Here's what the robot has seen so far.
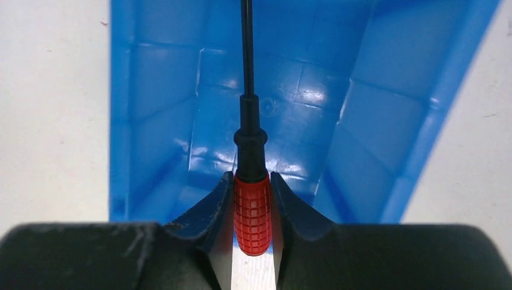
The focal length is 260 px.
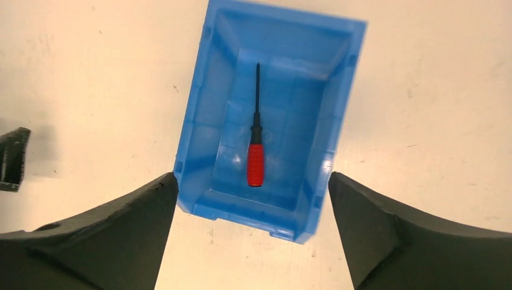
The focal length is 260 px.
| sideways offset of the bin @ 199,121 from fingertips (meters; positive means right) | -0.06 |
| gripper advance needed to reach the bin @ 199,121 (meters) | 0.11 |
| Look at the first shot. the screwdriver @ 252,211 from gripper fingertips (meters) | 0.02 |
